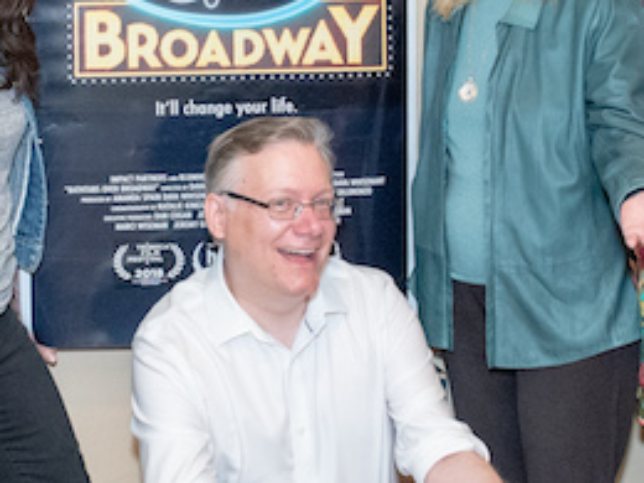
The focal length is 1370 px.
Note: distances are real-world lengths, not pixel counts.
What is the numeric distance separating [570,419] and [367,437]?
37 cm

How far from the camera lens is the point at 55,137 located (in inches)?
112

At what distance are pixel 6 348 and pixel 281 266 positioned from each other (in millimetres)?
551

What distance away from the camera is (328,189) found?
7.49 ft

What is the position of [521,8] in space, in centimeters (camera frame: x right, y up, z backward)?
(36, 42, -250)

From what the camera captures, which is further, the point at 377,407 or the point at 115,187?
the point at 115,187

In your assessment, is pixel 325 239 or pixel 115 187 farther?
pixel 115 187

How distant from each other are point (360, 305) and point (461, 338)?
0.87ft

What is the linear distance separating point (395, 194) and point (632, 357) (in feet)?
2.24

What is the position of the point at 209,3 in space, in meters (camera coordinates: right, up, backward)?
(-0.24, 0.50, -2.87)

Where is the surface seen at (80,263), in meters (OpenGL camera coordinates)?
(-0.51, -0.05, -2.88)

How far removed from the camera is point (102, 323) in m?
2.91

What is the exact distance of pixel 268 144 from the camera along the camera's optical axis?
228 centimetres

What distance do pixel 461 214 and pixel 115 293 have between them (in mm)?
809

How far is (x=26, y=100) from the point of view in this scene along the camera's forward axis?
2.53m

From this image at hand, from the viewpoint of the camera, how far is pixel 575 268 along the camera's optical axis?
246 centimetres

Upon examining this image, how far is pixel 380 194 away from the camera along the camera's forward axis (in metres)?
2.96

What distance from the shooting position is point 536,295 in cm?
244

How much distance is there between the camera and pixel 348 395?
2.33m

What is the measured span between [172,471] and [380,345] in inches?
17.0
